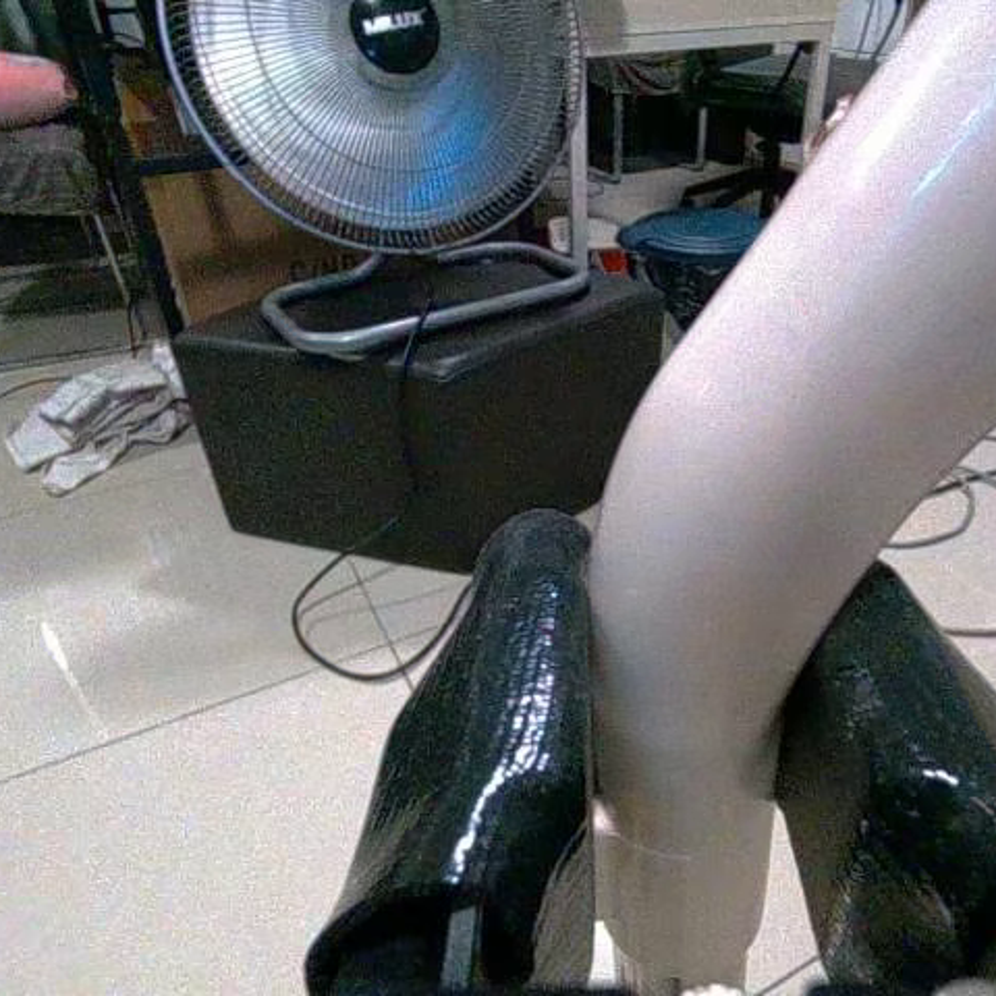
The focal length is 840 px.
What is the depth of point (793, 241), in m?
0.060
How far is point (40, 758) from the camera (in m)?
0.816
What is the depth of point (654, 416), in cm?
6.5
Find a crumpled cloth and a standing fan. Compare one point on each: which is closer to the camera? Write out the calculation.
Crumpled cloth: pixel (90, 418), depth ≈ 120.2 cm
Standing fan: pixel (370, 104), depth ≈ 85.2 cm
Compare the depths: 85.2 < 120.2
Answer: standing fan
